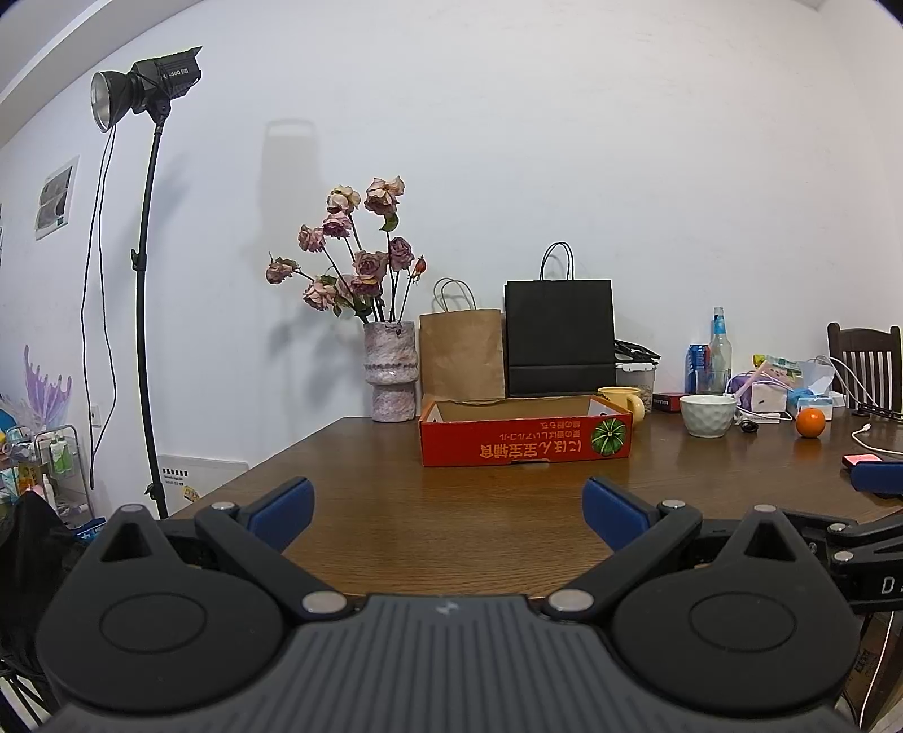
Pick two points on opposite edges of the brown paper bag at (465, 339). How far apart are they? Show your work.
True size ≈ 20.5 cm
Edges: (419, 341), (501, 338)
Size in pixels = √((501 - 419)² + (341 - 338)²) = 82 px
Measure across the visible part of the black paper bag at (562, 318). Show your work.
True size ≈ 24.9 cm
Edges: (505, 321), (612, 317)
Size in pixels = √((612 - 505)² + (321 - 317)²) = 107 px
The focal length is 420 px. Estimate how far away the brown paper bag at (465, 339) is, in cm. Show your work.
Depth = focal length × true size / size in pixels = 420 × 20.5 / 82 = 105.0 cm
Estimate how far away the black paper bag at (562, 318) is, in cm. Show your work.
Depth = focal length × true size / size in pixels = 420 × 24.9 / 107 = 97.7 cm
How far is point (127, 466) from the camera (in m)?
1.220
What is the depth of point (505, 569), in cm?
32.4
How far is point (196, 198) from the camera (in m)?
1.107
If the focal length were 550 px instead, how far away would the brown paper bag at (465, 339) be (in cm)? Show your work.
Depth = focal length × true size / size in pixels = 550 × 20.5 / 82 = 137.5 cm
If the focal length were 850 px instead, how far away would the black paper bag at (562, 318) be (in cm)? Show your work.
Depth = focal length × true size / size in pixels = 850 × 24.9 / 107 = 197.8 cm
